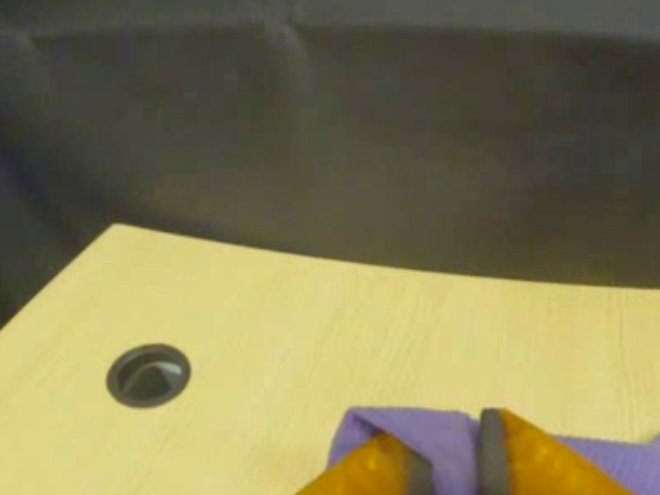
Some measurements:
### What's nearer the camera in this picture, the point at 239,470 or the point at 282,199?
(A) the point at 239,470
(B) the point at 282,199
A

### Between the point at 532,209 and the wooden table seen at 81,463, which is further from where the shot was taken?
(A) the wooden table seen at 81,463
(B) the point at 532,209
B

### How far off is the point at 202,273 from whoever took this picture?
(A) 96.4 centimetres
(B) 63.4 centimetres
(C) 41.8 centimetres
C

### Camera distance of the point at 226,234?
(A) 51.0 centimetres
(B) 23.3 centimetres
A

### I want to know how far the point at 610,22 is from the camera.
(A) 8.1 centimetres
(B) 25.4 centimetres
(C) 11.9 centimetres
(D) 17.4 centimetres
B

